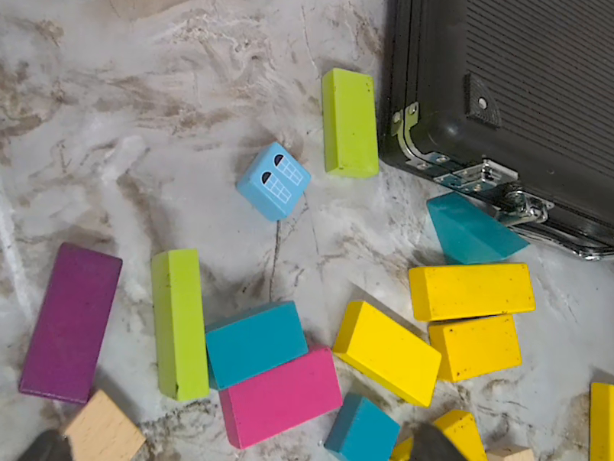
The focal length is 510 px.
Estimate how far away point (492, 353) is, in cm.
31.5
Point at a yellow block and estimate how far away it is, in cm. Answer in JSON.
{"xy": [461, 290], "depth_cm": 31.6}
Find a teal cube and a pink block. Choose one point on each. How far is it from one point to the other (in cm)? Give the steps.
Teal cube: at (365, 431), depth ≈ 26.7 cm
Pink block: at (288, 396), depth ≈ 25.4 cm
Offset across the image ≈ 4.7 cm
Depth offset = 26.7 - 25.4 = 1.3 cm
Straight-line distance = √(offset across the image² + depth offset²) = √(4.7² + 1.3²) = 4.9 cm
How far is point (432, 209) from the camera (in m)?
0.337
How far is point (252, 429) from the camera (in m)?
0.243
